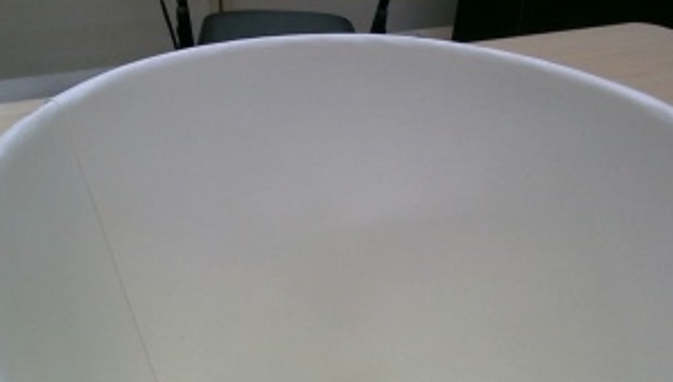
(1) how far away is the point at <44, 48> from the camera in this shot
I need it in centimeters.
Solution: 131.1 centimetres
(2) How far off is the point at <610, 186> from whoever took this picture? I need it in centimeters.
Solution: 8.5 centimetres
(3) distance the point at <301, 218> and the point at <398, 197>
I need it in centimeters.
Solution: 2.0 centimetres
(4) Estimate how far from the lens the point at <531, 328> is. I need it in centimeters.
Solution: 9.8 centimetres
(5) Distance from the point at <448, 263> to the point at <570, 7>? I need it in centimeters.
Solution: 128.9 centimetres
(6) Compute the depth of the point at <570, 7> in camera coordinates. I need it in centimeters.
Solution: 118.9 centimetres
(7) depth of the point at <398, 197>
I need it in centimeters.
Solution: 10.3 centimetres
